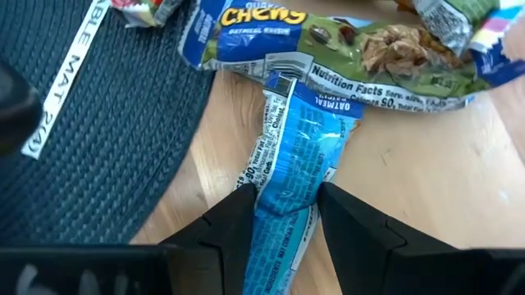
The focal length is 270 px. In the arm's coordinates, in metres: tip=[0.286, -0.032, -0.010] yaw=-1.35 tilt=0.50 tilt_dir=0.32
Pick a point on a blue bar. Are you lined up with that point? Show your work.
Blue bar: pixel (297, 156)
Where the gripper would land: (288, 196)
Offset right in the image: about 0.004 m
Offset up in the image: about 0.016 m
Image right, in the arm's axes = (cos(yaw), sin(yaw)) = (cos(-1.35), sin(-1.35)) = (0.219, -0.976)
Image up, in the arm's axes = (-sin(yaw), cos(yaw)) = (0.976, 0.219)
Move = offset right * image right + offset up * image up = 0.004 * (0.219, -0.976) + 0.016 * (0.976, 0.219) = (0.016, 0.000) m
New position = tip + move = (0.286, -0.032) + (0.016, 0.000) = (0.302, -0.032) m
Length of the move = sqrt(0.016^2 + 0.000^2) = 0.016 m
Lined up (within 0.02 m)? 0.016 < 0.02, so yes
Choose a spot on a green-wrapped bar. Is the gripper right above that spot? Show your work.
Green-wrapped bar: pixel (360, 49)
Where the gripper would land: (288, 196)
Offset right in the image: about 0.027 m
Offset up in the image: about 0.052 m
Image right, in the arm's axes = (cos(yaw), sin(yaw)) = (cos(-1.35), sin(-1.35)) = (0.219, -0.976)
Image up, in the arm's axes = (-sin(yaw), cos(yaw)) = (0.976, 0.219)
Move = offset right * image right + offset up * image up = 0.027 * (0.219, -0.976) + 0.052 * (0.976, 0.219) = (0.057, -0.015) m
New position = tip + move = (0.286, -0.032) + (0.057, -0.015) = (0.343, -0.047) m
Length of the move = sqrt(0.057^2 + (-0.015)^2) = 0.059 m
Lined up (within 0.02 m)? 0.059 >= 0.02, so no
